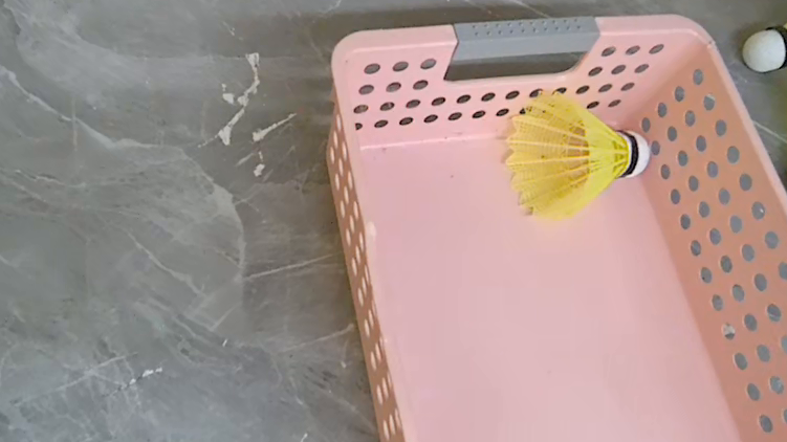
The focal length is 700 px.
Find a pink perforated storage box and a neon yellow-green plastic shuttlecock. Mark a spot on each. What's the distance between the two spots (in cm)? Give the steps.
Pink perforated storage box: at (625, 389), depth ≈ 37.1 cm
Neon yellow-green plastic shuttlecock: at (569, 153), depth ≈ 38.3 cm
Offset across the image ≈ 12.0 cm
Depth offset = 38.3 − 37.1 = 1.2 cm
Total distance = √(offset across the image² + depth offset²) = √(12.0² + 1.2²) = 12.1 cm
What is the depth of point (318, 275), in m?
0.37
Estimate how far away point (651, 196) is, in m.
0.42
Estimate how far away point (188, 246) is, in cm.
36.1
